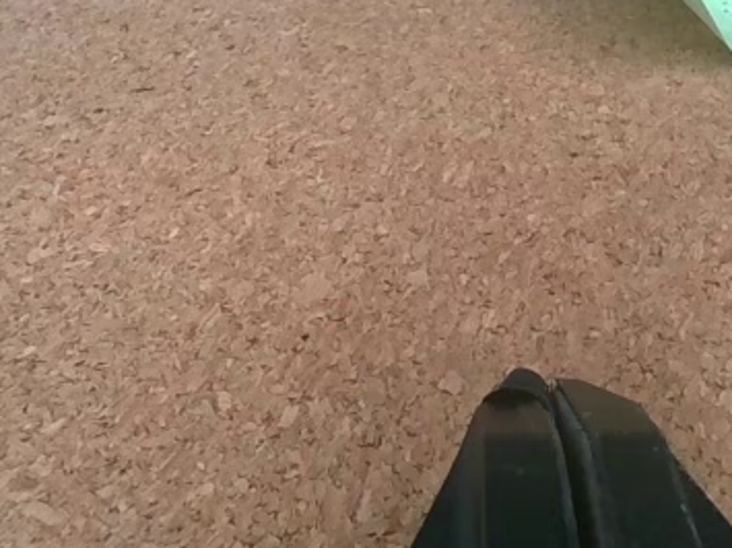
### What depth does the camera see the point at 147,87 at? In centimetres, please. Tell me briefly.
The point at 147,87 appears at a camera distance of 17.5 cm.

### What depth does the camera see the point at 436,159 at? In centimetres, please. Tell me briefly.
The point at 436,159 appears at a camera distance of 14.8 cm.

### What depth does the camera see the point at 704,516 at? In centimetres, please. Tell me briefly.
The point at 704,516 appears at a camera distance of 7.0 cm.

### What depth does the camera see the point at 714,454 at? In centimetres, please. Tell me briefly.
The point at 714,454 appears at a camera distance of 9.8 cm.

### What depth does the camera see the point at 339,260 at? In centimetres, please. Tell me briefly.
The point at 339,260 appears at a camera distance of 13.2 cm.

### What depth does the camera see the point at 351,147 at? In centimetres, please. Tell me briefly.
The point at 351,147 appears at a camera distance of 15.4 cm.

